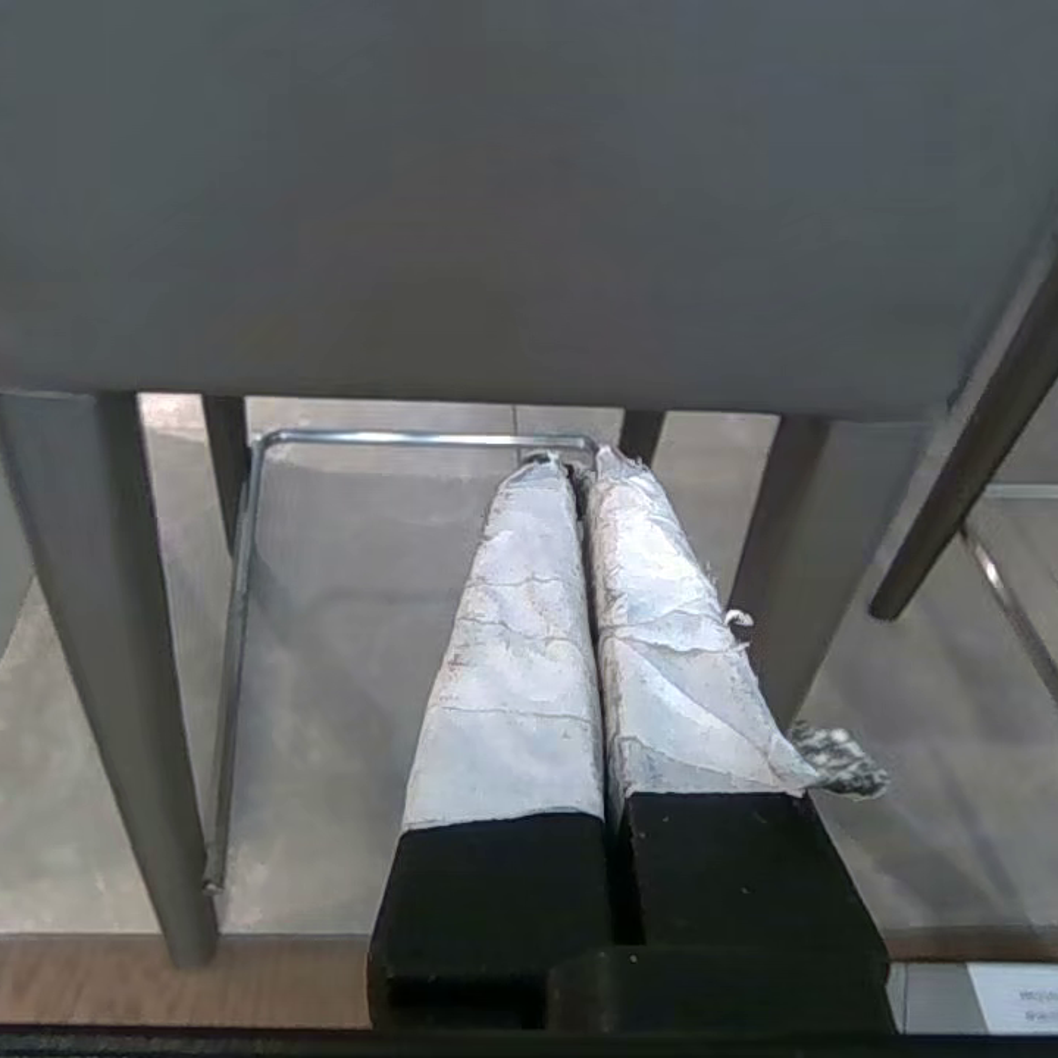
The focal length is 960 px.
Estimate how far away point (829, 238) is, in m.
0.31
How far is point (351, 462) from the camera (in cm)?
114.8
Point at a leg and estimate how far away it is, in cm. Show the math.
Position in the image: (835, 475)
Opposite edges: (749, 529), (860, 578)
Size in pixels = √((860 - 749)² + (578 - 529)²) = 121 px
True size ≈ 5.5 cm
Distance = focal length · true size / size in pixels = 960 · 5.5 / 121 = 43.6 cm
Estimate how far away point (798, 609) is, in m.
0.45
